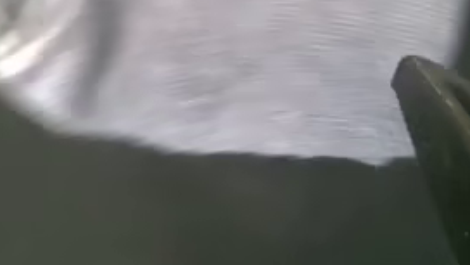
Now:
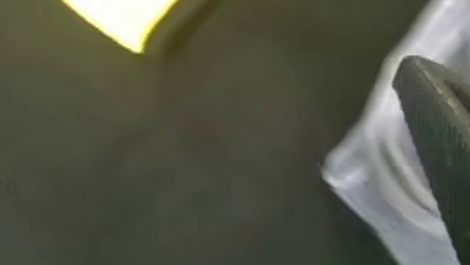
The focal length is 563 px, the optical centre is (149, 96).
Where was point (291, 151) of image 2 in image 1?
out of view
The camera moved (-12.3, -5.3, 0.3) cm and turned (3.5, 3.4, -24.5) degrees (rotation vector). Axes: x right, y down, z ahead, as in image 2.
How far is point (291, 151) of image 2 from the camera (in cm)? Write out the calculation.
Same point in image 1: out of view, so can't triangulate
Estimated depth ≈ 23.0 cm
